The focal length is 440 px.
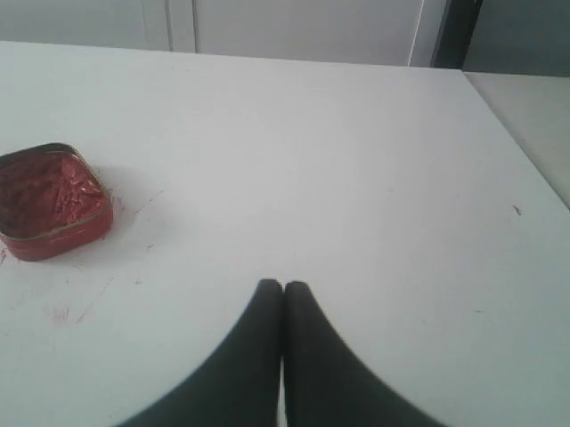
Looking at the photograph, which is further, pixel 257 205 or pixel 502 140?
pixel 502 140

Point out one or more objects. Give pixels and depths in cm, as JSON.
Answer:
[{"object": "red ink tin", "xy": [50, 200], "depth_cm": 38.4}]

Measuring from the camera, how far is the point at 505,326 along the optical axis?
0.306 m

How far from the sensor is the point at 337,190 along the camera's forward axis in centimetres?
42.1

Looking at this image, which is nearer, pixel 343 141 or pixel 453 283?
pixel 453 283

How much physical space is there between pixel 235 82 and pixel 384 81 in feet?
0.696

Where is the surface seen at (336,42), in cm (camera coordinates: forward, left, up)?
(74.8, -8.9, 25.8)

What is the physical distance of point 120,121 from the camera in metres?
0.511

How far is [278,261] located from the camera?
0.346m

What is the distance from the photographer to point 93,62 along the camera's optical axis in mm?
645

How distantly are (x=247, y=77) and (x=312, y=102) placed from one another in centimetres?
11.5

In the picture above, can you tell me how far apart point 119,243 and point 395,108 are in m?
0.377

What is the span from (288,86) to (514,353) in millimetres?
430

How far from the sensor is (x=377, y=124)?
1.740ft

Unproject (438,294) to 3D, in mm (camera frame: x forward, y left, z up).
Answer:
(326, -114, -74)

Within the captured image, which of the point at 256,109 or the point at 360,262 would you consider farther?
the point at 256,109

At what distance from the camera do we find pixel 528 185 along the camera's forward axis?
44.0cm

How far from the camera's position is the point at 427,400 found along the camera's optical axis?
264 mm
